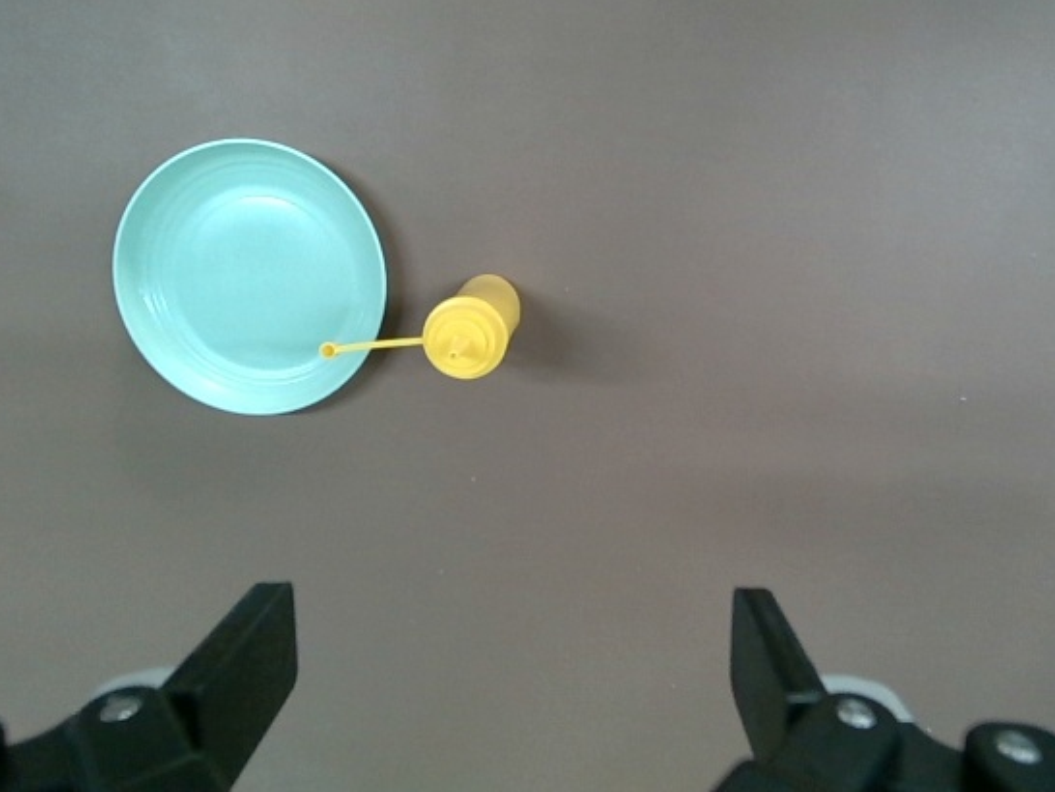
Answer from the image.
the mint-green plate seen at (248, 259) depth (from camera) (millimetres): 553
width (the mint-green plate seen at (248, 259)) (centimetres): 19.6
